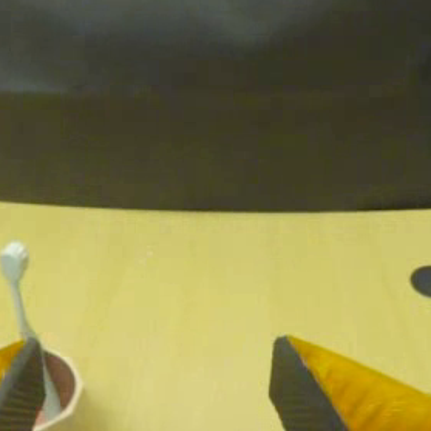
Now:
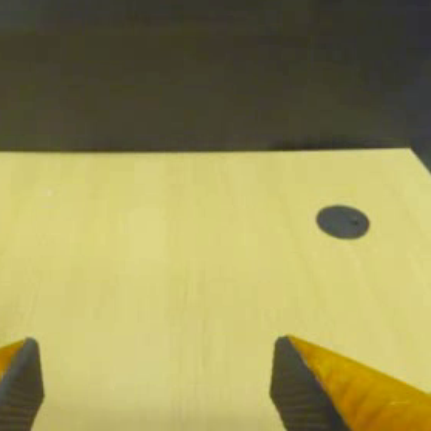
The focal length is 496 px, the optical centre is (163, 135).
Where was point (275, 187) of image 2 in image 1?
[371, 247]
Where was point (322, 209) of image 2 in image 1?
[415, 269]
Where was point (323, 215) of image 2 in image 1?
[417, 275]
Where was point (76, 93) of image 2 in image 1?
[182, 153]
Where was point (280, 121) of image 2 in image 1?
[379, 182]
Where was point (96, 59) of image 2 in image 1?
[205, 121]
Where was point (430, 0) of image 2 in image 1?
out of view
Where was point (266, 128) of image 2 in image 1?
[365, 189]
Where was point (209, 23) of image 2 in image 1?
[318, 89]
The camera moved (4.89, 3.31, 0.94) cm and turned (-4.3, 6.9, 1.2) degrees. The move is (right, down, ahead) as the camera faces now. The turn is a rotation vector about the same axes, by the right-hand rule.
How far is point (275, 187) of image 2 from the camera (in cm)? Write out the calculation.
Match in image 1: (371, 247)
Lens distortion: too large to triangulate
Depth by eye: about 49.0 cm
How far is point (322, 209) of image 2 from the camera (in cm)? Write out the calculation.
Match in image 1: (415, 269)
Lens distortion: too large to triangulate
Depth by eye: about 45.3 cm
